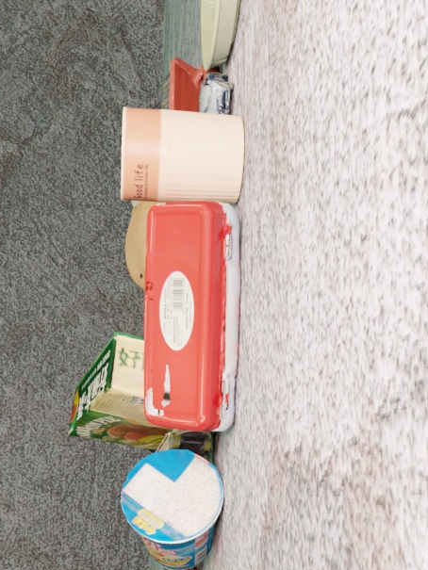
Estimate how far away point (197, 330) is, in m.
0.730
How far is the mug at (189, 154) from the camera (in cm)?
79.2
